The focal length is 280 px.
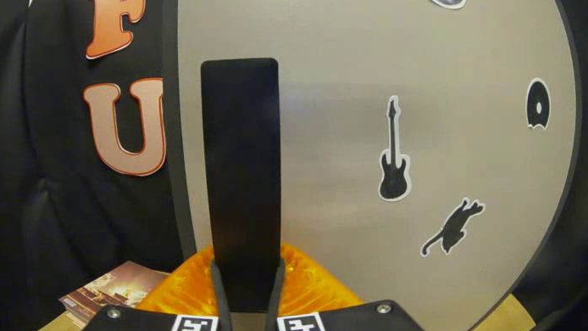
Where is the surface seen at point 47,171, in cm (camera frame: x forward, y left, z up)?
(61.6, 75.9, -6.0)

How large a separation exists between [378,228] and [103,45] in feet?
2.67

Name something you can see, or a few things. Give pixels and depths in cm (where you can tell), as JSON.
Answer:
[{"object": "shoe cabinet door", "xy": [361, 65], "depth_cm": 12.9}, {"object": "black upright handle", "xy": [240, 150]}, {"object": "printed booklet", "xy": [113, 290], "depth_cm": 47.2}]

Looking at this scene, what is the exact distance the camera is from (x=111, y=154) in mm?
645

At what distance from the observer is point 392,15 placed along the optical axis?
121 mm

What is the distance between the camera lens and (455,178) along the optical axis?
147 millimetres

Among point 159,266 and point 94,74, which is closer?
point 94,74

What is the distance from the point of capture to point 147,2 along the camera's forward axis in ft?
1.75

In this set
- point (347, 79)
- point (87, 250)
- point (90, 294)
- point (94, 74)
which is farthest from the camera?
point (87, 250)

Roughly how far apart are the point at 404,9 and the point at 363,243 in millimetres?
152

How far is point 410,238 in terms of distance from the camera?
0.519ft

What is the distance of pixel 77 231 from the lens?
0.68 m

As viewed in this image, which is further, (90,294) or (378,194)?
(90,294)

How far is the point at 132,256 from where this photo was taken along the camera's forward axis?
730 mm

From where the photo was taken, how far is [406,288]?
17.2cm

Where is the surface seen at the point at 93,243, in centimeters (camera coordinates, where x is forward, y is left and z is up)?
(70.2, 62.8, -32.3)

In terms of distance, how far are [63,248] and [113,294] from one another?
1.319 ft

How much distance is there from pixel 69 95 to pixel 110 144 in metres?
0.24
